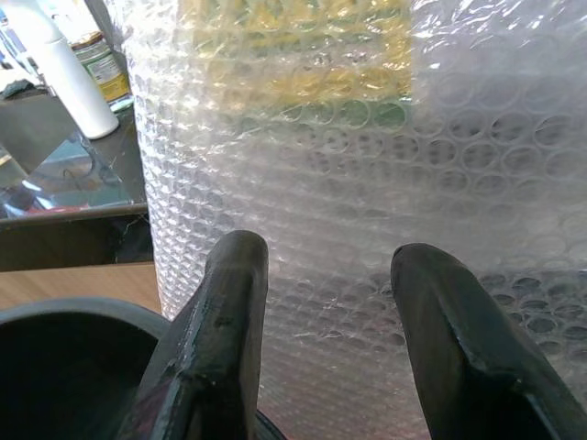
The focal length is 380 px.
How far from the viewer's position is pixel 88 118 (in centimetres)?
57.0

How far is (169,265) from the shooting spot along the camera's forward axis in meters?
0.206

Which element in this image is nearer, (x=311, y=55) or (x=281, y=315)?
(x=311, y=55)

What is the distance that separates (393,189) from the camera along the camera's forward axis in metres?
0.116

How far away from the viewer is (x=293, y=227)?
0.138 meters

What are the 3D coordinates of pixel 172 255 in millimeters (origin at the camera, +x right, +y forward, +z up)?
(-65, 198, -19)

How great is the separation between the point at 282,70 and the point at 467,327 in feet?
0.278

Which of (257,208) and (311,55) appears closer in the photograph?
(311,55)

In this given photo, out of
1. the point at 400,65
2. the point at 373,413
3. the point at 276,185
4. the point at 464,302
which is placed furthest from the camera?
the point at 373,413

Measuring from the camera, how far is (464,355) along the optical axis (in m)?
0.060

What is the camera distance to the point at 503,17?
0.270 feet

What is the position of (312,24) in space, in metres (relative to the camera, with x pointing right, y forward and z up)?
(0.004, 0.100, 0.052)

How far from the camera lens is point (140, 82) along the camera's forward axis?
0.469ft

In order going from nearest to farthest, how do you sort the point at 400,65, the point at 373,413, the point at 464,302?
the point at 464,302
the point at 400,65
the point at 373,413

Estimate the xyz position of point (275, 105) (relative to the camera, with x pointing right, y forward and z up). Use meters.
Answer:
(-0.007, 0.117, 0.035)

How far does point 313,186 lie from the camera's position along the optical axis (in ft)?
0.413

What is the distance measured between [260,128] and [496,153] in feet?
0.231

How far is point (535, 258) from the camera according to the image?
0.112m

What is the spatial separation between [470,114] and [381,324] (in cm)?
9.1

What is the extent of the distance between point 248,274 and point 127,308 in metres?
0.148

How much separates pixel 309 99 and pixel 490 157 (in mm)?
52

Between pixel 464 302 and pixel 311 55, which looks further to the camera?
pixel 311 55
